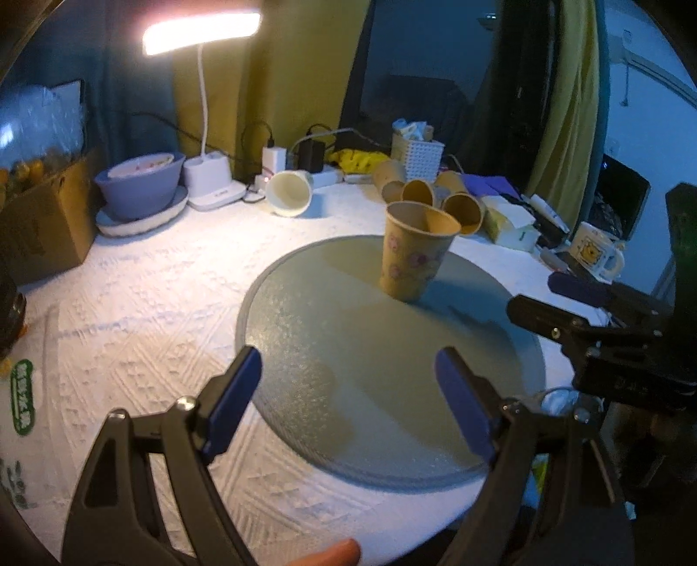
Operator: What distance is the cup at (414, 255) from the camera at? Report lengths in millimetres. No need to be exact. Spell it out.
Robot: two hundred twenty-five millimetres
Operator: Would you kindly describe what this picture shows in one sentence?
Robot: Dark gripper jaws reach over a table with a white textured cloth and a round grey mat holding a patterned paper cup, with more cups, a lit lamp and assorted household items behind it.
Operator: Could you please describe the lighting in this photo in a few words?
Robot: Dim room, bright lamp at left
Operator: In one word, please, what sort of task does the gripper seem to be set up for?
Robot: Grasping
